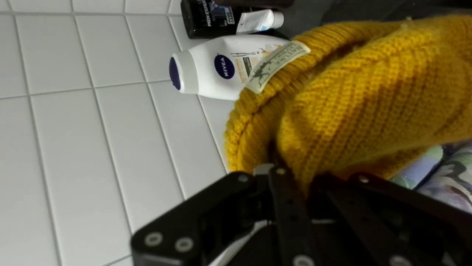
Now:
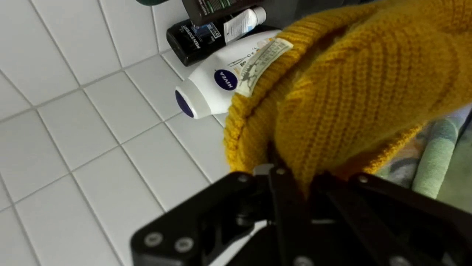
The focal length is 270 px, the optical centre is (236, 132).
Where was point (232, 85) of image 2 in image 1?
[228, 75]
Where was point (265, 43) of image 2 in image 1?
[274, 47]
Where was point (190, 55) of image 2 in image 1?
[197, 29]
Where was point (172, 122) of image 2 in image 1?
[155, 86]
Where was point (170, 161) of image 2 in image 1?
[140, 124]
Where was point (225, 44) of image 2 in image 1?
[235, 33]
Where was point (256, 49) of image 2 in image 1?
[262, 50]
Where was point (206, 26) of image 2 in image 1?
[224, 8]
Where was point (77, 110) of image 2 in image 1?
[60, 35]
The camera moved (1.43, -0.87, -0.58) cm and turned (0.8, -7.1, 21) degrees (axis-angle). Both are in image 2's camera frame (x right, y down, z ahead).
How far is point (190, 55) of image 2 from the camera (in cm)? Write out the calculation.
Same point in image 1: (197, 29)
Lens distortion: small
With the camera's turn undone = (197, 29) rotated by (-0.8, 7.1, -21) degrees = (197, 49)
Parallax in x = 197 - 190 = 7 px, too small to triangulate
Depth ≈ 47.2 cm
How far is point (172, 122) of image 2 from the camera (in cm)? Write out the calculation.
Same point in image 1: (155, 86)
Lens distortion: small
With the camera's turn undone = (155, 86) rotated by (-0.8, 7.1, -21) degrees = (180, 116)
Parallax in x = 180 - 172 = 8 px, too small to triangulate
Depth ≈ 45.1 cm
